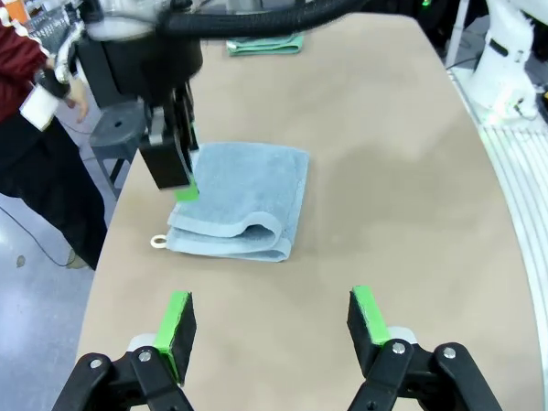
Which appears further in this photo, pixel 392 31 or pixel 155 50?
pixel 392 31

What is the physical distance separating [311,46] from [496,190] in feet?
1.599

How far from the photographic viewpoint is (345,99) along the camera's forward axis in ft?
1.856

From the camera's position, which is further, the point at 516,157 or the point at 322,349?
the point at 516,157

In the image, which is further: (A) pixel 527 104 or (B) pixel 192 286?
(A) pixel 527 104

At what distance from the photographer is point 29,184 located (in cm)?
75.3

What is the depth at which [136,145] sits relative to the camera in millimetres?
1290

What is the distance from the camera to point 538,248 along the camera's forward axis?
1.662 ft

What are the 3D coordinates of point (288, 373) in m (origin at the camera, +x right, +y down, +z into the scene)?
(0.016, 0.182, 0.329)

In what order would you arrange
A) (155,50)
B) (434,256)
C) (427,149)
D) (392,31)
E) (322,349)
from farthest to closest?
1. (392,31)
2. (427,149)
3. (434,256)
4. (322,349)
5. (155,50)

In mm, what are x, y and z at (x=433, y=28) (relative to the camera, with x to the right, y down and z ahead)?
(1162, -1293, 1995)

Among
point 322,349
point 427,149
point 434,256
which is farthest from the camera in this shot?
point 427,149

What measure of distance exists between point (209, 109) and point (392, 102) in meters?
0.333

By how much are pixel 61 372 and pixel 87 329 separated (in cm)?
120.0

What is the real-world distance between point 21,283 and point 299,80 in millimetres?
1778

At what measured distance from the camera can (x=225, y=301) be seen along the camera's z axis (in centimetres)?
38.3

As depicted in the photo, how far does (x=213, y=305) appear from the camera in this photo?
0.382 meters

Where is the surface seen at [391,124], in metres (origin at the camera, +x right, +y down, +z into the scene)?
(0.195, -0.134, 0.520)

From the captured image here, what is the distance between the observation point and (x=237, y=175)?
487mm

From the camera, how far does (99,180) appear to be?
1.767m

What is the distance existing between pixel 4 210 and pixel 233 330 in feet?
7.376

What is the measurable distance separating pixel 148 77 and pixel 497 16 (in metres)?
0.763

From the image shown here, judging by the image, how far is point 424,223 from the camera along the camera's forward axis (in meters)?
0.414
